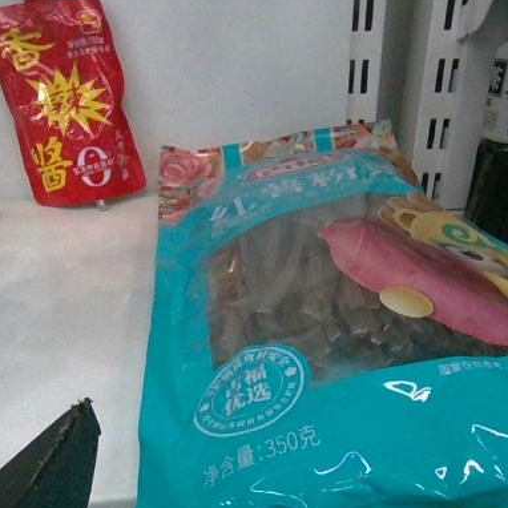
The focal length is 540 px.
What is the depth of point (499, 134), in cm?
43.5
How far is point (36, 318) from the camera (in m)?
0.292
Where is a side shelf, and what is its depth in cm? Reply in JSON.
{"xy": [29, 319], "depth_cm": 29.1}
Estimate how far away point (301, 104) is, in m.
0.457
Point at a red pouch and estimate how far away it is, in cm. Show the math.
Pixel: (61, 100)
Opposite edges: (8, 106), (121, 69)
Apparent span = √((121 - 8)² + (106 - 69)²) = 119 px
Actual span ≈ 9.2 cm
Depth = focal length · actual span / apparent span = 540 · 9.2 / 119 = 41.7 cm
